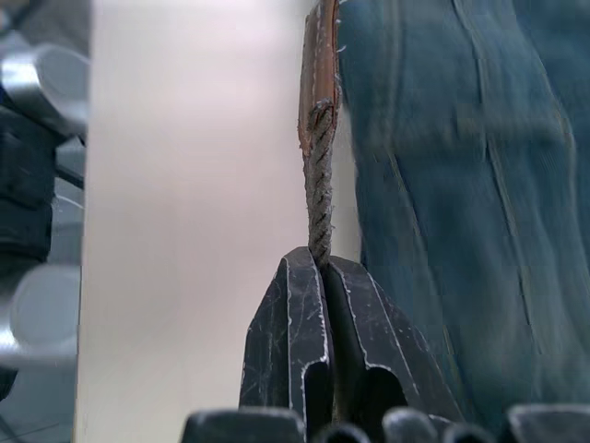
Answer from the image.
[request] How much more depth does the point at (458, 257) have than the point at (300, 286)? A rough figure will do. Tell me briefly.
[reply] 10 centimetres more distance.
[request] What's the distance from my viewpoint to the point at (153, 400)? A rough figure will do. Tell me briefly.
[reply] Its depth is about 17 centimetres.
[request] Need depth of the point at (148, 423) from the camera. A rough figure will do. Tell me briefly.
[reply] The depth is 17 centimetres.
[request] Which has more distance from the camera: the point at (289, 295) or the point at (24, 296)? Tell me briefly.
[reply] I'd go with the point at (24, 296).
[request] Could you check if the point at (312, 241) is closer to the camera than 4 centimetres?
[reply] No.
